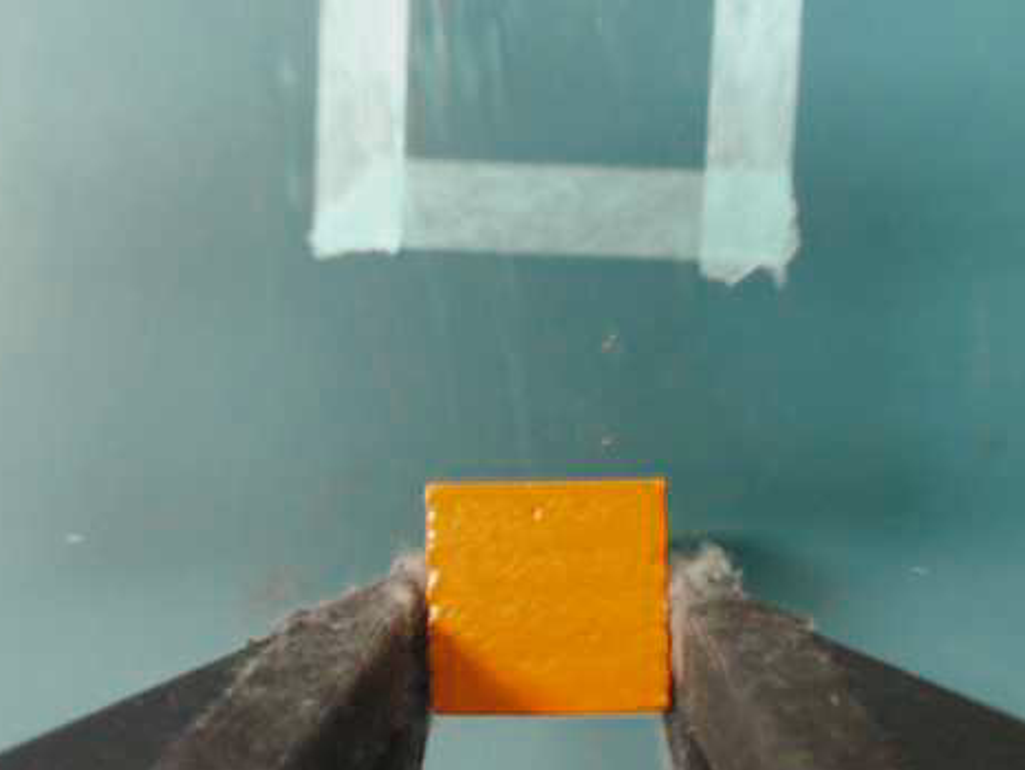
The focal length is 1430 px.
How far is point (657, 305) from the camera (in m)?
0.196
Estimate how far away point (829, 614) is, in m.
0.198
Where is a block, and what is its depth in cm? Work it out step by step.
Pixel: (549, 572)
Endpoints: (429, 599), (667, 596)
Size in the image = √((667 − 429)² + (599 − 596)²) = 238 px
True size ≈ 2.5 cm
Depth = focal length × true size ÷ size in the image = 1430 × 2.5 ÷ 238 = 15.0 cm
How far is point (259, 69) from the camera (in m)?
0.192
